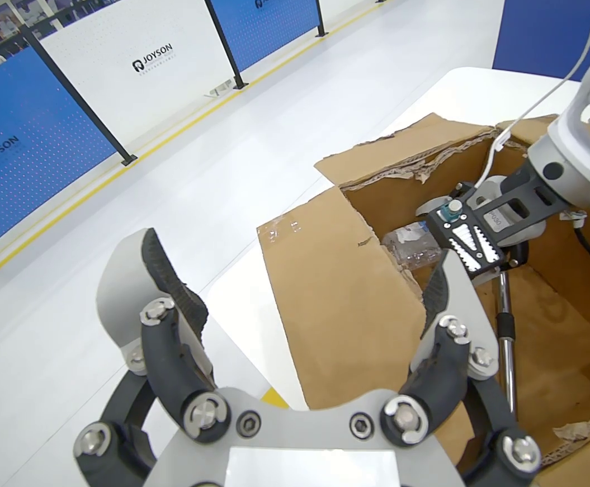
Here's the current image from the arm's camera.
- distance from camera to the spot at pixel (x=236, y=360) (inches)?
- ~44.3 in
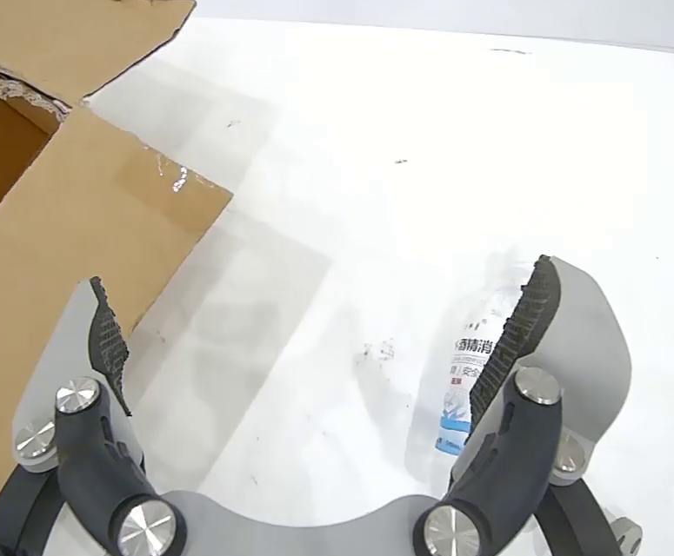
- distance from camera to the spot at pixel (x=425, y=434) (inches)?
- ~12.2 in
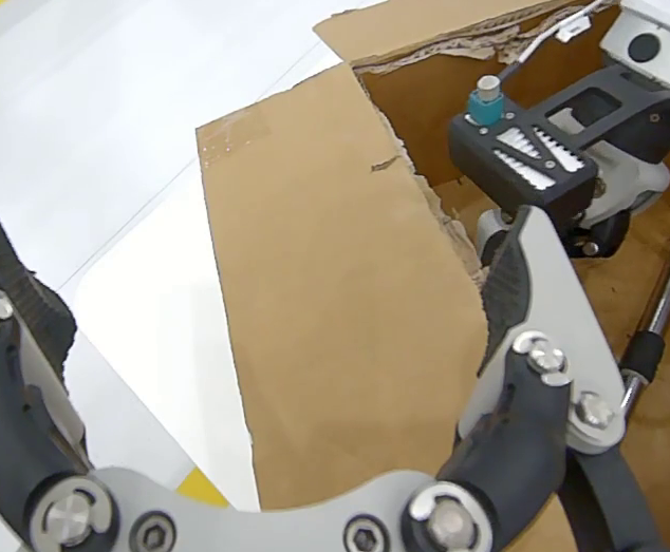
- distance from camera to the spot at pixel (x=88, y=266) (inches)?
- ~49.5 in
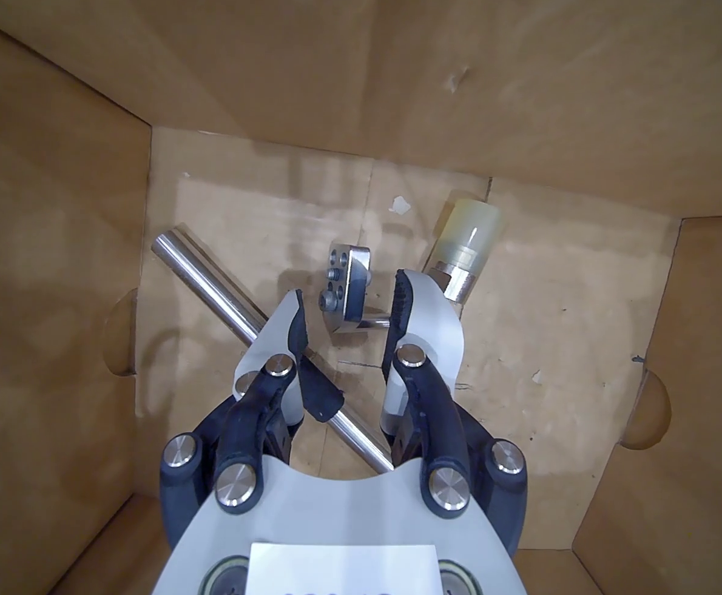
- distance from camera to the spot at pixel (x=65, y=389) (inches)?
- ~4.5 in
